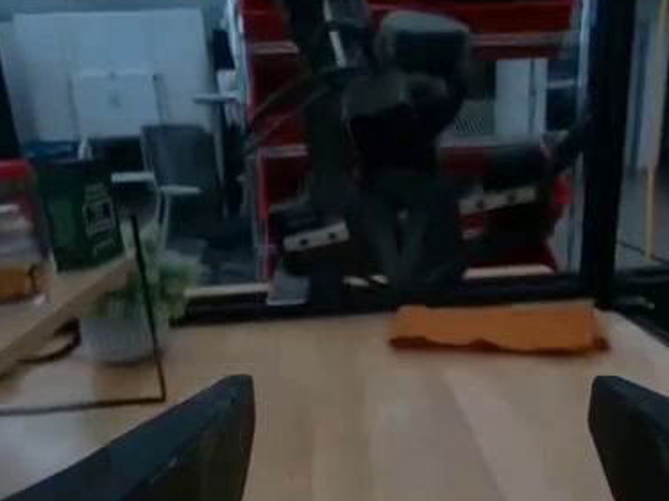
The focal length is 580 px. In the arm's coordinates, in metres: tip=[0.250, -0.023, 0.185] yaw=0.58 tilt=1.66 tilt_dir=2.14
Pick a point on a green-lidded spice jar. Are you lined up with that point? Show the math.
Green-lidded spice jar: pixel (79, 210)
Spot straight below the gripper: below the picture
Offset right in the picture ≈ -0.226 m
Offset up in the picture ≈ 0.326 m
Picture right, in the arm's axes = (cos(yaw), sin(yaw)) = (cos(0.58), sin(0.58)) = (0.836, 0.548)
Picture up, in the arm's axes = (-sin(yaw), cos(yaw)) = (-0.548, 0.836)
Move = offset right × picture right + offset up × picture up = -0.226 × (0.836, 0.548) + 0.326 × (-0.548, 0.836) = (-0.368, 0.149) m
New position = tip + move = (0.250, -0.023) + (-0.368, 0.149) = (-0.118, 0.126) m
Length of the move = √((-0.368)² + 0.149²) = 0.397 m
Lined up (within 0.02 m)? 0.397 ≥ 0.02, so no
